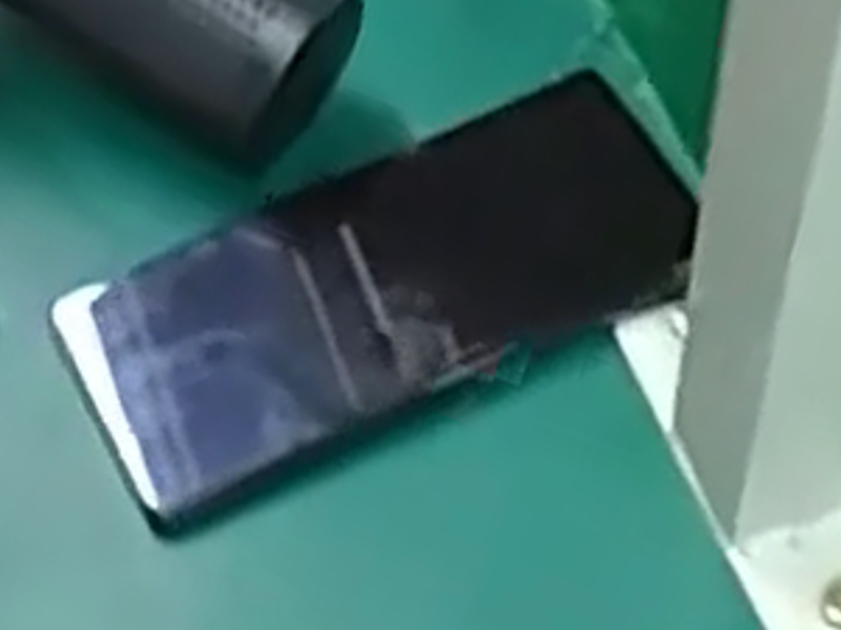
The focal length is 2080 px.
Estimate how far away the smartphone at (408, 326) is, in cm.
53.7
